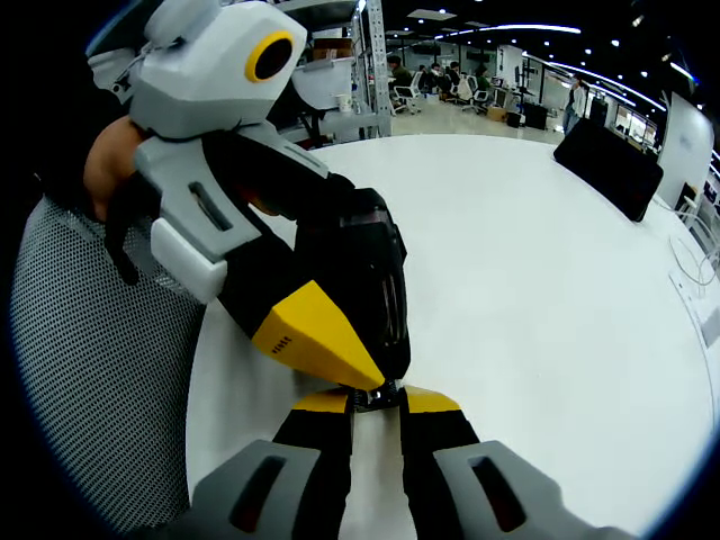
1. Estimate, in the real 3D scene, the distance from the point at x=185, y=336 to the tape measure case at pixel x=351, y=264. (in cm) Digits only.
19.1
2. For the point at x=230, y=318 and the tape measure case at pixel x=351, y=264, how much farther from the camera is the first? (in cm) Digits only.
8.5
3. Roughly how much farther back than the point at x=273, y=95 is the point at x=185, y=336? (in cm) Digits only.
7.5
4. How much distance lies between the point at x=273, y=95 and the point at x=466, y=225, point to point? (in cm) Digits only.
19.0
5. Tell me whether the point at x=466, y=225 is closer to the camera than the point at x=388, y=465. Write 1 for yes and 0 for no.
0
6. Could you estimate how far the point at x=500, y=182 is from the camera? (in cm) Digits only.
26.3
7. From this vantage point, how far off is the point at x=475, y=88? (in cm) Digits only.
313.6
